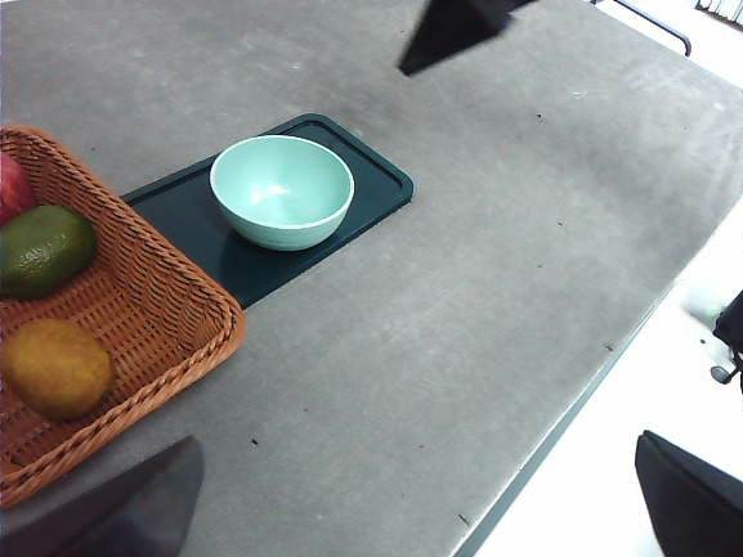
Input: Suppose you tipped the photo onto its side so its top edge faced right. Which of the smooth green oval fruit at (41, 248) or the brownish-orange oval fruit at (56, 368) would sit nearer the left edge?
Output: the brownish-orange oval fruit
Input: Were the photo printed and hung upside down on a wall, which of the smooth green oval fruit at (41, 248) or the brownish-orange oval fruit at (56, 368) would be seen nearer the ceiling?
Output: the brownish-orange oval fruit
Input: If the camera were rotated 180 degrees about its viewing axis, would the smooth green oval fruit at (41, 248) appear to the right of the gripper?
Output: yes
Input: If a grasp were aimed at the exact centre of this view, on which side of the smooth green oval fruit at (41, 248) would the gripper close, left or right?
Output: right
